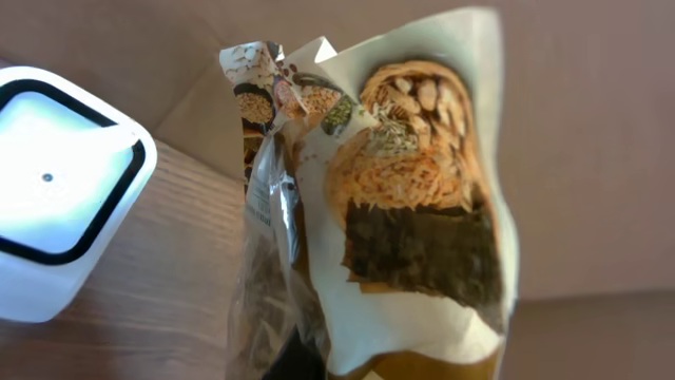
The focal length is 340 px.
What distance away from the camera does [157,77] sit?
261 millimetres

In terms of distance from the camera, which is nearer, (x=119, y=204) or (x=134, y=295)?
(x=119, y=204)

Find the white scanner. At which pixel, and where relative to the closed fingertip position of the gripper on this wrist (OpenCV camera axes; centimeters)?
(53, 190), offset (-15.0, -3.4, 8.6)

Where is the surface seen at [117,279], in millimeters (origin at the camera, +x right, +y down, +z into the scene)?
(-162, 68, 254)

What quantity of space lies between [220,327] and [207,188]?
12.9cm

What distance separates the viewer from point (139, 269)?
26.7 centimetres

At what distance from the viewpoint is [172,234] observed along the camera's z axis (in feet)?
0.96

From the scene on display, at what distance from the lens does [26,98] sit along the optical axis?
17.7 centimetres

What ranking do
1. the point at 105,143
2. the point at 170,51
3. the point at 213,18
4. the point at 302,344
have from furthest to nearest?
the point at 170,51, the point at 213,18, the point at 105,143, the point at 302,344

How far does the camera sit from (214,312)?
298 millimetres

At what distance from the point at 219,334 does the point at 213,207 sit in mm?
114

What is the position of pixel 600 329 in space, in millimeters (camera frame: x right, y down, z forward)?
(454, 241, 578)

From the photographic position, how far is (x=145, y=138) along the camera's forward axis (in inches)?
8.24

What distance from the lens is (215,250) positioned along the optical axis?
317 millimetres

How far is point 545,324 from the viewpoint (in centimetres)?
63.1

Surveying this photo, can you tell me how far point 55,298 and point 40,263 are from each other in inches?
0.97

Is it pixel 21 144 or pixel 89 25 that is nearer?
pixel 21 144

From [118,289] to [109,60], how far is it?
0.17 meters
